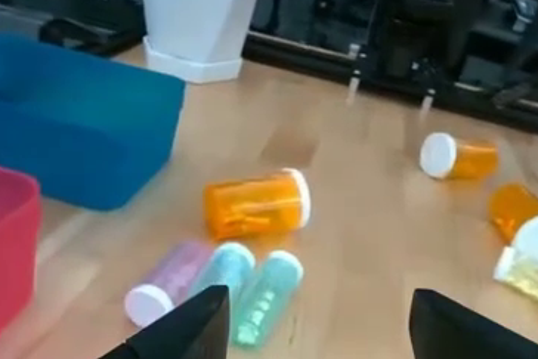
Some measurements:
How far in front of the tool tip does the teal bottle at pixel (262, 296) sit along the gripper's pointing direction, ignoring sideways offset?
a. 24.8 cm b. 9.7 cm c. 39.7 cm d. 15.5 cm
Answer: d
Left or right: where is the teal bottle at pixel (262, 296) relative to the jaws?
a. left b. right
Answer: a
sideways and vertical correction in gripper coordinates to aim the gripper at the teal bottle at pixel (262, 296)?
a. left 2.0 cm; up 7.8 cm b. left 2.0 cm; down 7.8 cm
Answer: b
